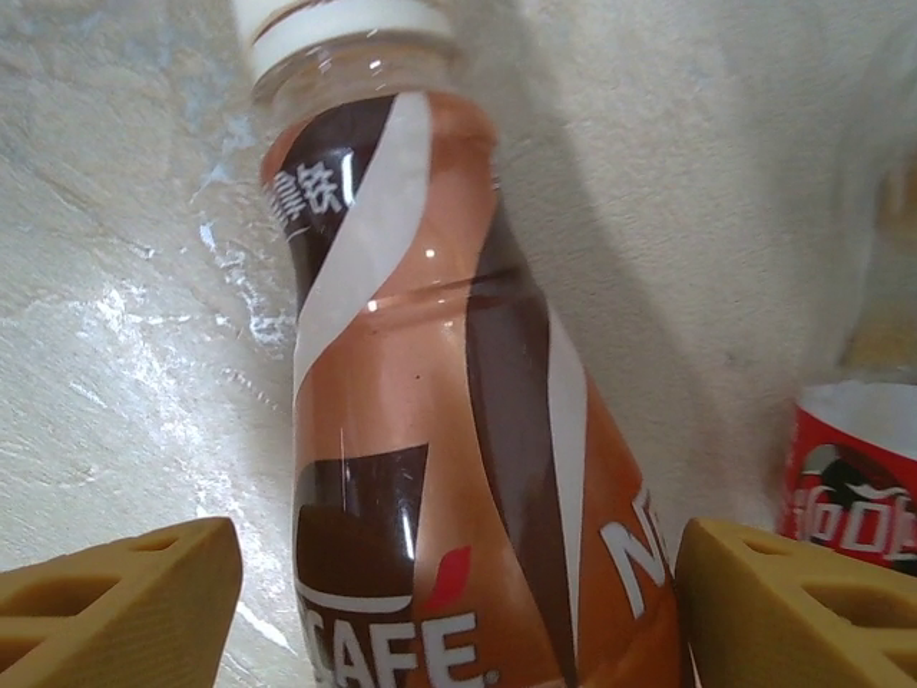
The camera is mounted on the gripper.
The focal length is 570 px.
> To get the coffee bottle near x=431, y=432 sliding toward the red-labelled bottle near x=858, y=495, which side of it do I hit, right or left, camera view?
left
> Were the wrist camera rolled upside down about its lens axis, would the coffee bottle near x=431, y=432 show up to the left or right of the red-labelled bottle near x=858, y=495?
right
